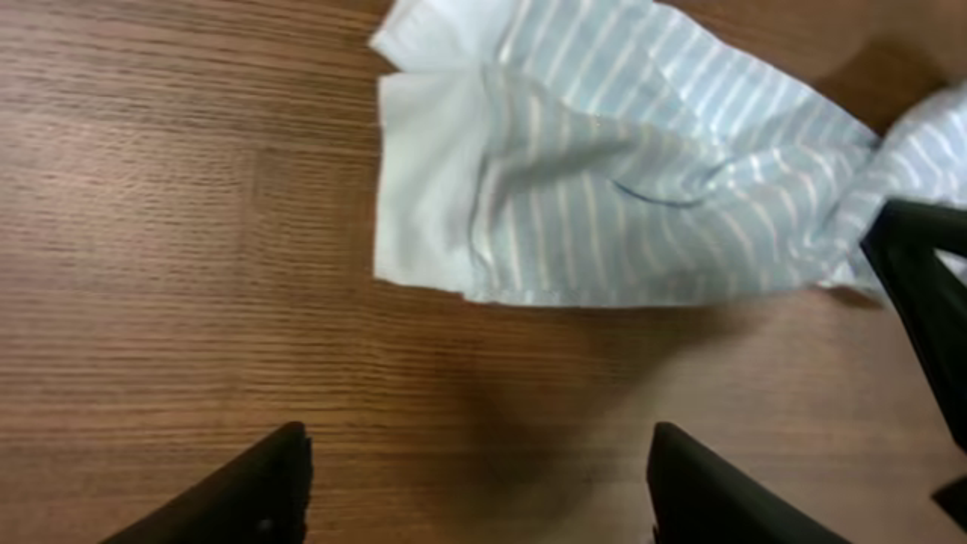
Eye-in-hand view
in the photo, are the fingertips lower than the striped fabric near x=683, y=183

Yes.

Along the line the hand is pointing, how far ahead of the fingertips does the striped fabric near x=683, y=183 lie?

Around 118 mm.

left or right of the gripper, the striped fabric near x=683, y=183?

Right.

